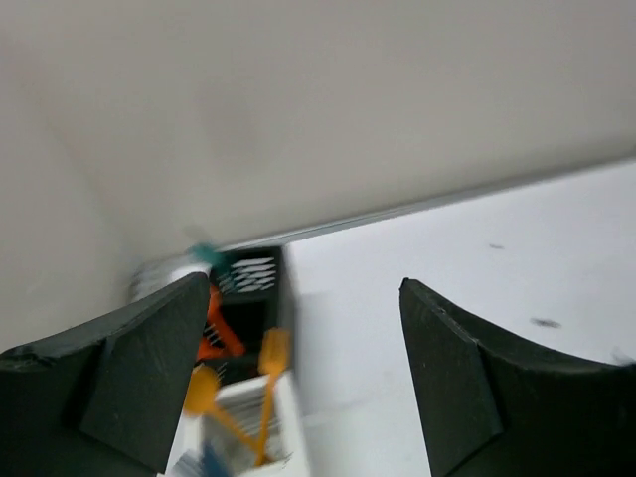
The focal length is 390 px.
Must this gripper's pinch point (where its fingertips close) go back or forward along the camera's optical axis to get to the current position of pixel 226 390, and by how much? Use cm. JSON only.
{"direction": "forward", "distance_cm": 22.8}

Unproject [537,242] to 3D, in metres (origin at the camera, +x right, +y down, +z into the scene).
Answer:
(0.378, 0.001, 0.668)

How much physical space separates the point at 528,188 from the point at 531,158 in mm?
83

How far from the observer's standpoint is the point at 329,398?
1.622ft

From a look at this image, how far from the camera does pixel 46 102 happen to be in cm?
56.3

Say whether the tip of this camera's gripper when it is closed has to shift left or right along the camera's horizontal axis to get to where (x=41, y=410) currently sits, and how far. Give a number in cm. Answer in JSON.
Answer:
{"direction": "left", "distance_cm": 3.9}

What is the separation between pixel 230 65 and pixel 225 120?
0.088 m

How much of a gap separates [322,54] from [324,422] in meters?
0.527

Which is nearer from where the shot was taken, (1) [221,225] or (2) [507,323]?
(2) [507,323]

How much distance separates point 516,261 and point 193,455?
552mm

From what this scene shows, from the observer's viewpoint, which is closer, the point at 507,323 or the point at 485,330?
the point at 485,330

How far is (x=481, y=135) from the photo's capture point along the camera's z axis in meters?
0.764

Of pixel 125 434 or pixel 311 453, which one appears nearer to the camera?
pixel 125 434

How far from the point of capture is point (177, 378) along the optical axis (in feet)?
0.391

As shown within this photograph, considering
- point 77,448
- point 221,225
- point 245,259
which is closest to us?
point 77,448

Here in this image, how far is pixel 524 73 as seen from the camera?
696 millimetres

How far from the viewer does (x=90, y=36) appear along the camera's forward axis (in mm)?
522

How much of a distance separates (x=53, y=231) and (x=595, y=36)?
94.3 cm

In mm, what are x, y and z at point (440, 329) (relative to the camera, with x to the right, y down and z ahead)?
(31, 22, 97)

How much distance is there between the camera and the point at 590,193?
0.758m

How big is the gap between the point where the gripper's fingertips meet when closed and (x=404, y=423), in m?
0.385

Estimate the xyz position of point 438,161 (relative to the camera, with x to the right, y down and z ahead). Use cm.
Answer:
(24.2, -16.2, 78.3)

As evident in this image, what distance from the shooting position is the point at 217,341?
0.455 metres

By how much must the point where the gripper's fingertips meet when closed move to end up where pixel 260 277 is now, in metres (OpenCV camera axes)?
(-0.070, 0.031, 0.371)

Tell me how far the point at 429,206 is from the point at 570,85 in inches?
13.57

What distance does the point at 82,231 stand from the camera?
0.638m

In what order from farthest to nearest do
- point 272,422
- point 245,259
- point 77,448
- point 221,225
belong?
1. point 221,225
2. point 245,259
3. point 272,422
4. point 77,448
